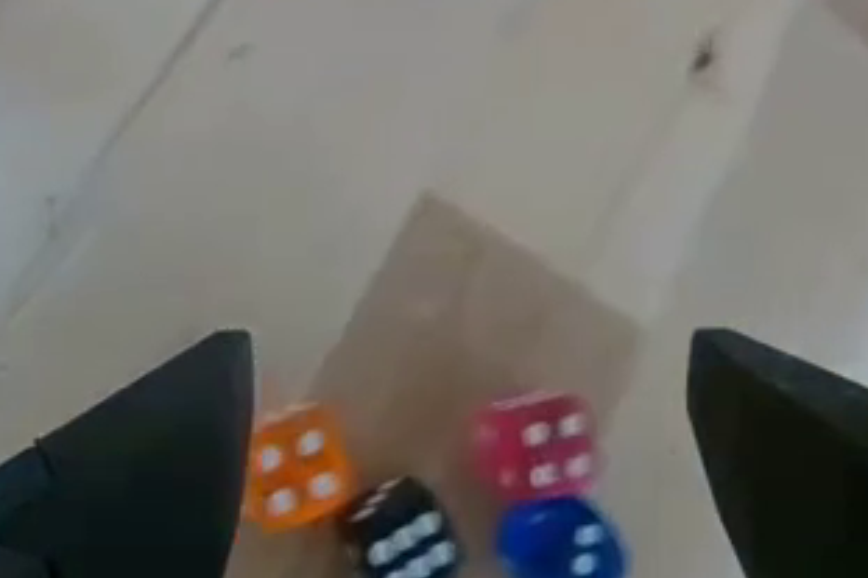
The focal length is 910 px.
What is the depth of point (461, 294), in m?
0.144
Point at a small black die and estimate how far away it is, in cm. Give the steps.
Pixel: (400, 534)
Opposite edges: (356, 566), (449, 520)
Size in the image = √((449 - 356)² + (566 - 520)²) = 104 px
Physical size ≈ 1.4 cm
Depth = focal length × physical size / size in the image = 910 × 1.4 / 104 = 12.2 cm
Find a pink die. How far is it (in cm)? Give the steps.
Pixel: (537, 425)
Opposite edges: (474, 454), (593, 439)
Size in the image = √((593 - 474)² + (454 - 439)²) = 120 px
Physical size ≈ 1.8 cm
Depth = focal length × physical size / size in the image = 910 × 1.8 / 120 = 13.7 cm
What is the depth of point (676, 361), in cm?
15.3
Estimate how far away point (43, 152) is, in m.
0.127
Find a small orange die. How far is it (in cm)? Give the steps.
Pixel: (300, 467)
Opposite edges: (275, 416), (309, 519)
Size in the image = √((309 - 275)² + (519 - 416)²) = 108 px
Physical size ≈ 1.4 cm
Depth = focal length × physical size / size in the image = 910 × 1.4 / 108 = 11.8 cm
